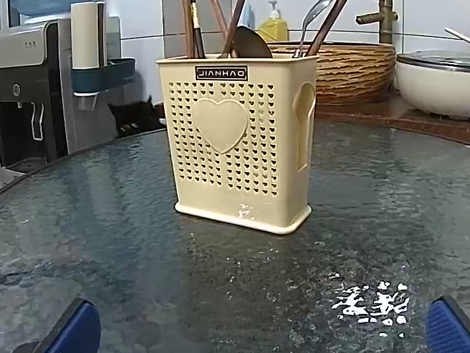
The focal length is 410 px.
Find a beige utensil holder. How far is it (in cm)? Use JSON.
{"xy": [236, 118], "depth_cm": 34.7}
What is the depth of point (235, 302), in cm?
28.1
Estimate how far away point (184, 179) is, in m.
0.405
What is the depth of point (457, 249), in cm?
33.3
